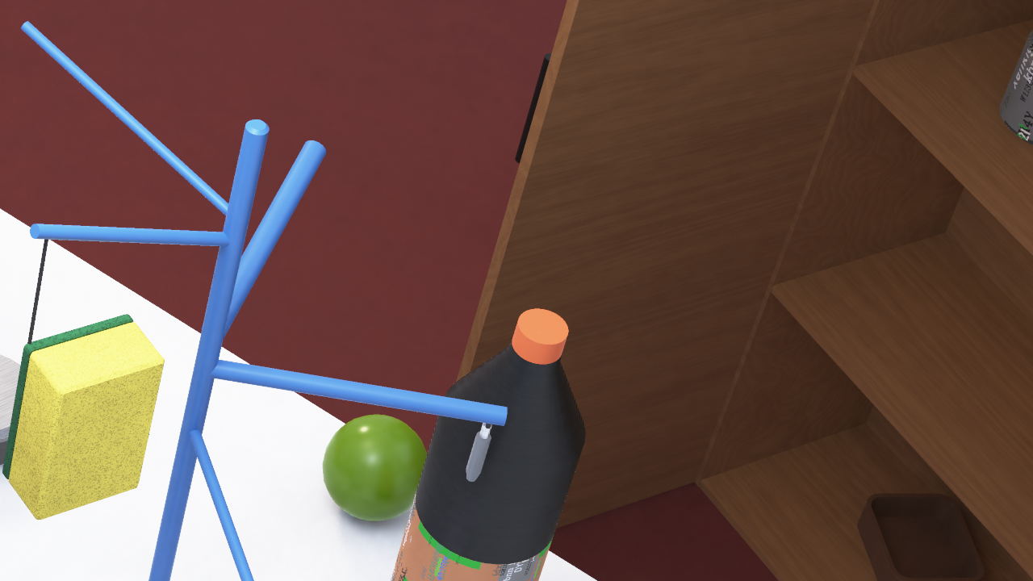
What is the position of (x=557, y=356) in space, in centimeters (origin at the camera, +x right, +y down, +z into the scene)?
(2.4, 3.8, 181.0)

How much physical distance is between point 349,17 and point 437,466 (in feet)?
6.364

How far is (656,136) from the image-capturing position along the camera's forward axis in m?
2.816

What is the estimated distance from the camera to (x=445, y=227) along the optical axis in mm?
3498

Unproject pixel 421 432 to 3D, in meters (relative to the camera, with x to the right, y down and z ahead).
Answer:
(-0.098, 0.148, 3.249)

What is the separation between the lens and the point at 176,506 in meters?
1.824

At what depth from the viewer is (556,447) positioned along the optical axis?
1833 mm

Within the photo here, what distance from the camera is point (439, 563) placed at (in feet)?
6.199

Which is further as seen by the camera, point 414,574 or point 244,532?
point 244,532

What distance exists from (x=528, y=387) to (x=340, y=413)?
1442 mm

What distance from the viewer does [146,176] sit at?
345.1cm

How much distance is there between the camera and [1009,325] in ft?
10.268

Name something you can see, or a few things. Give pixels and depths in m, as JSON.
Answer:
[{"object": "sponge", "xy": [82, 415], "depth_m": 1.654}, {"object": "plug", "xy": [478, 453], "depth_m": 1.799}]

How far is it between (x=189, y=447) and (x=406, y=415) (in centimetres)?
147.2

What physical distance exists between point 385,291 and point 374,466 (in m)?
1.352

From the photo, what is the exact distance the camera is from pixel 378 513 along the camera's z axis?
2.067 meters

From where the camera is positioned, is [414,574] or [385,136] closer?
[414,574]

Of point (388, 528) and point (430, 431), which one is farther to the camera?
point (430, 431)
